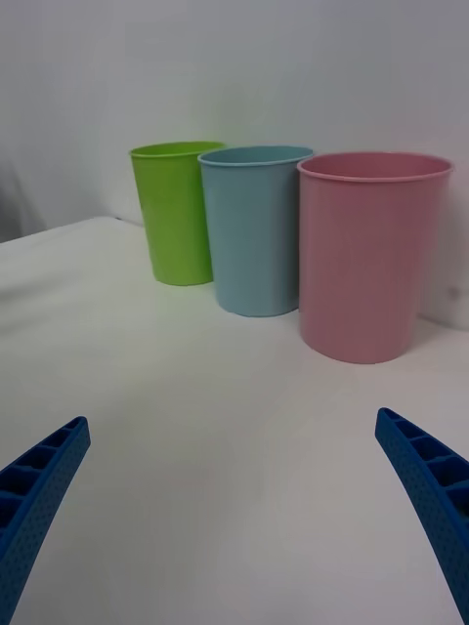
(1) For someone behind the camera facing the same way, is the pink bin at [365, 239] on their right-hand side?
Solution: yes
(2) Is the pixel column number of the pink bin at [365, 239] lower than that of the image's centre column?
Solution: no
